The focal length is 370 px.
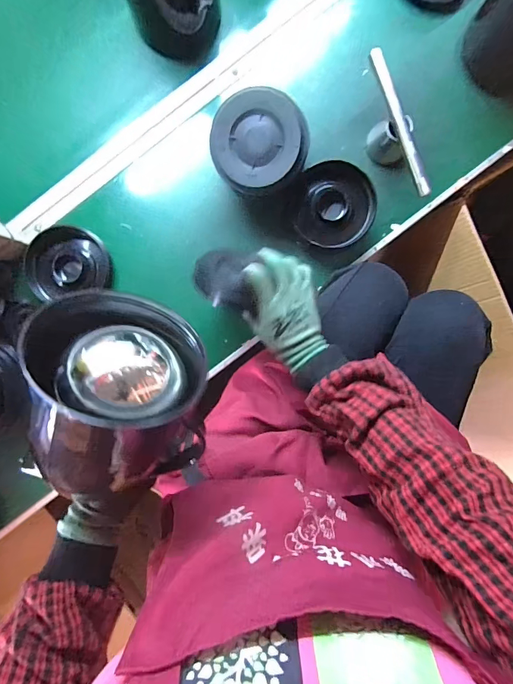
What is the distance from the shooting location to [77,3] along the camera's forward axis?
0.550 metres

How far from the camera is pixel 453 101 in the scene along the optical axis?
0.560 metres

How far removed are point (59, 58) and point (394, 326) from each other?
0.652 m

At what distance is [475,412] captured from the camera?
2.366 feet

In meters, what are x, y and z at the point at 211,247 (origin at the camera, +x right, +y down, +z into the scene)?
(-0.071, -0.150, 0.585)

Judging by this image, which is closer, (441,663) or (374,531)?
(441,663)

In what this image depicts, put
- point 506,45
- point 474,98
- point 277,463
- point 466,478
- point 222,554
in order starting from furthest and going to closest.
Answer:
point 474,98, point 506,45, point 277,463, point 466,478, point 222,554

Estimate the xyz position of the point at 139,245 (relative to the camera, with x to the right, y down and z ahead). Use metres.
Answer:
(-0.183, -0.150, 0.577)

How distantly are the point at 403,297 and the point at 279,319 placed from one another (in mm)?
226

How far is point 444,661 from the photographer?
200mm

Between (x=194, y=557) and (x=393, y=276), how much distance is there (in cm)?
43.8

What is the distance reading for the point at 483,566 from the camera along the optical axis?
272 millimetres

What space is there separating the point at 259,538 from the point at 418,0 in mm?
755

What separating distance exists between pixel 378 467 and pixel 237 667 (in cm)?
22.5

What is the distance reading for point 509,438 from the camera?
27.02 inches

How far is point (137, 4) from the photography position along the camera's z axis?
493 millimetres

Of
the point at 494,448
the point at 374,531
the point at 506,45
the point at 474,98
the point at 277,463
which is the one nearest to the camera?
the point at 374,531

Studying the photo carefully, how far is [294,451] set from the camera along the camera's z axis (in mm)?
463

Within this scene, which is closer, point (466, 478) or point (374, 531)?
point (466, 478)

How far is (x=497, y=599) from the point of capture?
0.250 meters

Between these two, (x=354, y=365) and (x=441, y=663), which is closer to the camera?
(x=441, y=663)

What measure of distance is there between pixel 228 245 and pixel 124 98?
27.9cm

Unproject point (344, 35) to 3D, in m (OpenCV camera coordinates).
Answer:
(0.134, -0.463, 0.559)
